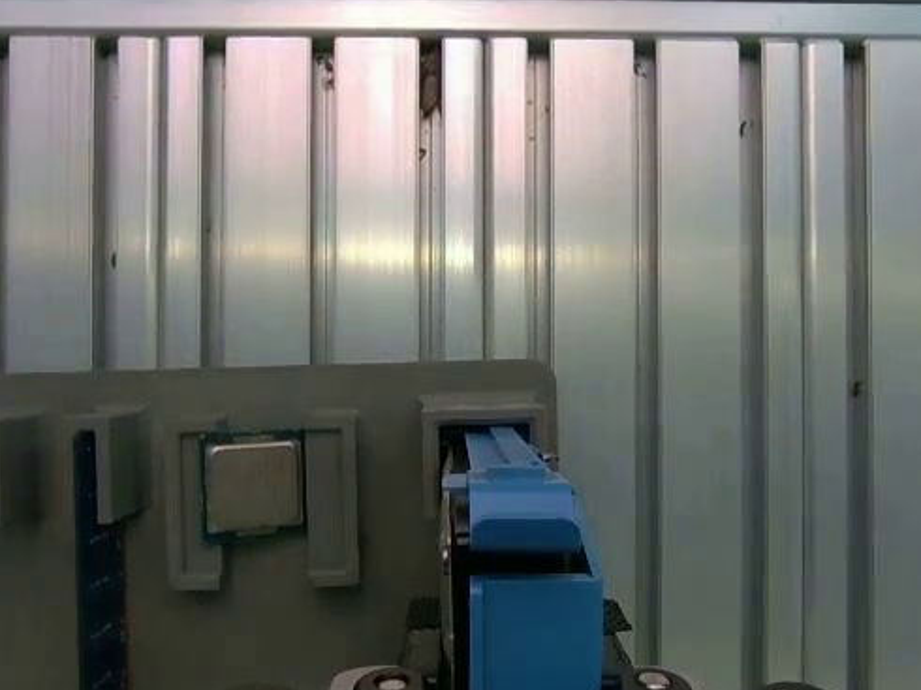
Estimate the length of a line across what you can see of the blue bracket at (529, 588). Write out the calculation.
Real span ≈ 2.1 cm
Opposite edges: (468, 594), (600, 582)
Span in pixels = √((600 - 468)² + (594 - 582)²) = 133 px
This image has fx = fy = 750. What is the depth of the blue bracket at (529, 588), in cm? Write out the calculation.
Distance from the camera = focal length · real span / span in pixels = 750 · 2.1 / 133 = 11.8 cm
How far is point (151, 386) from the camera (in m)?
0.264
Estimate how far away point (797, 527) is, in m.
0.277
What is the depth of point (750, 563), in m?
0.277
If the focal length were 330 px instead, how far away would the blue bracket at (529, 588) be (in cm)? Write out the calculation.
Distance from the camera = focal length · real span / span in pixels = 330 · 2.1 / 133 = 5.2 cm
